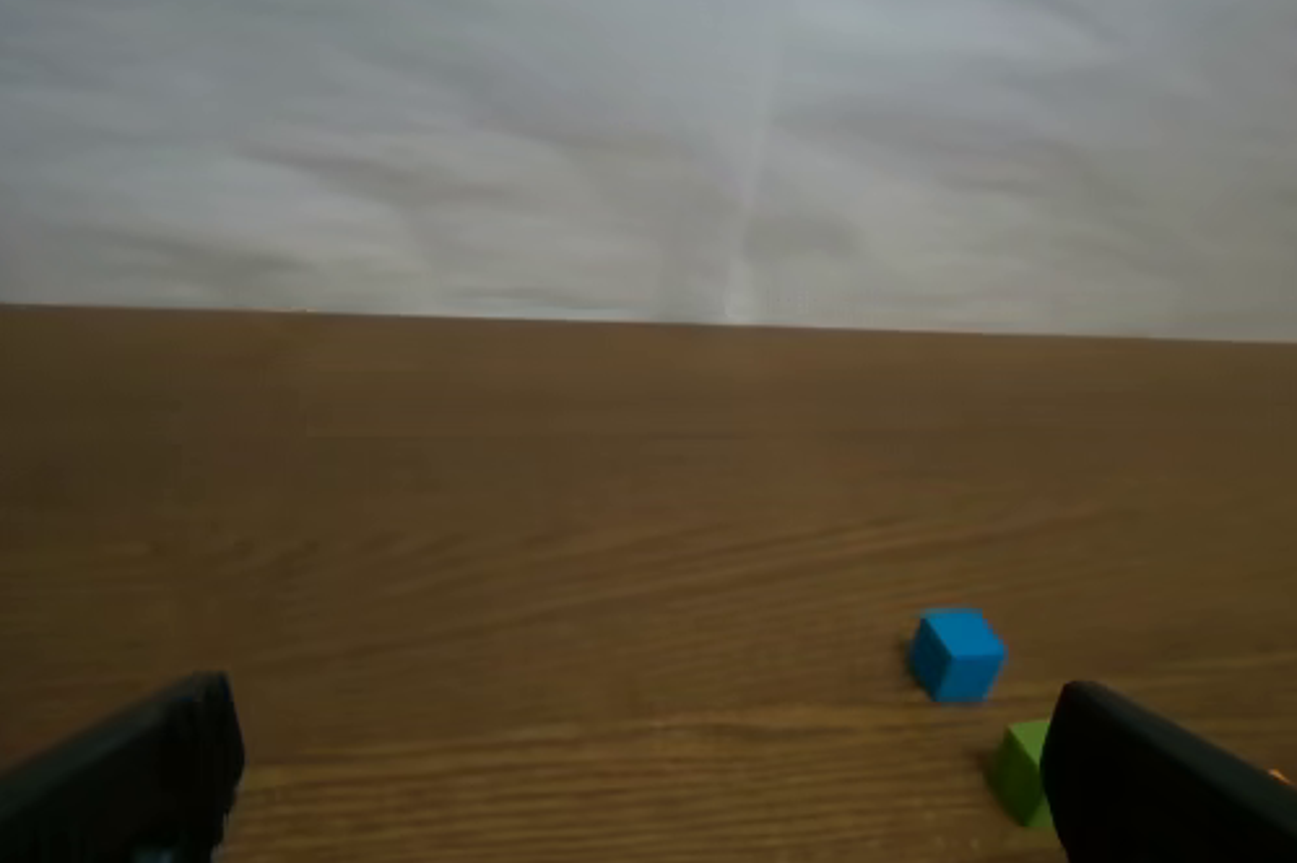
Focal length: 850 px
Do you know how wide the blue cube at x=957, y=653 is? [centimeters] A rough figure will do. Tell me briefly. The blue cube at x=957, y=653 measures 4 centimeters across.
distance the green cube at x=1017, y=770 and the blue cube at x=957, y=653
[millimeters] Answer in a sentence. The direct distance between the green cube at x=1017, y=770 and the blue cube at x=957, y=653 works out to 50 millimeters.
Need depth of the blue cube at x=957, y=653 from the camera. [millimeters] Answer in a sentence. The distance from the camera to the blue cube at x=957, y=653 is 343 millimeters.
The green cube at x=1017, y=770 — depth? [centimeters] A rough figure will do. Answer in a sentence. Along the camera's viewing axis, the green cube at x=1017, y=770 is 31 centimeters out.
